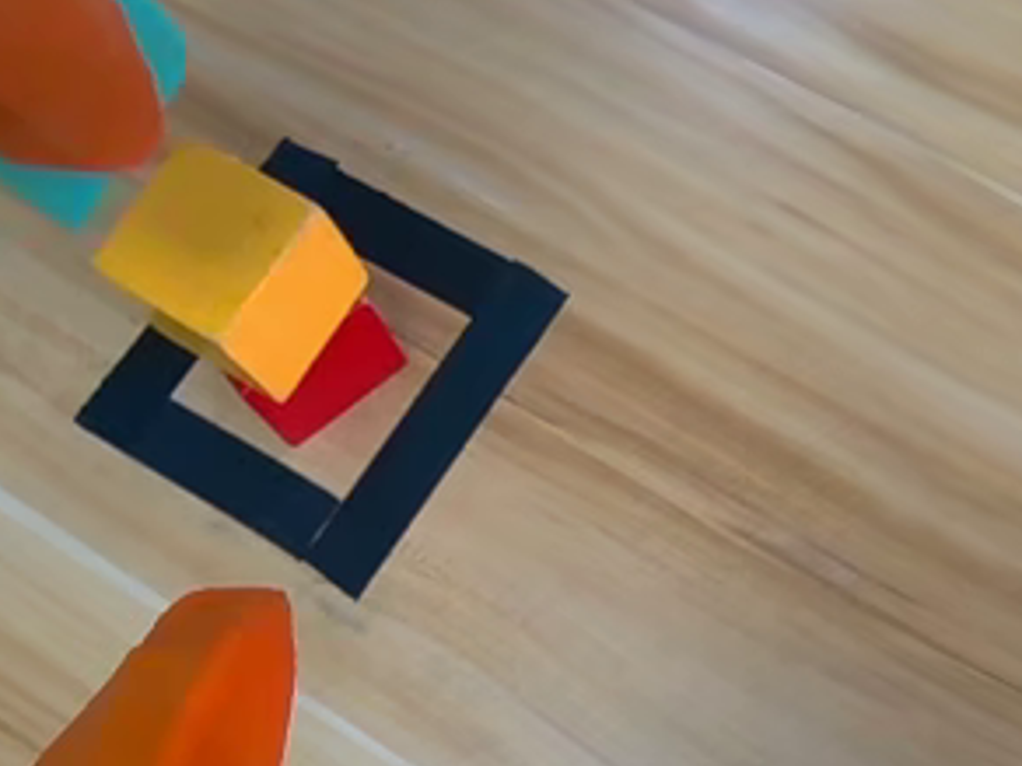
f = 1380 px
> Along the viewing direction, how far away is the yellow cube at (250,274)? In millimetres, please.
Around 303 mm.
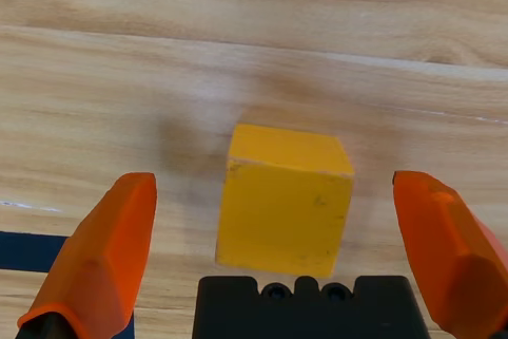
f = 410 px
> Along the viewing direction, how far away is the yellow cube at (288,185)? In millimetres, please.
Around 128 mm.
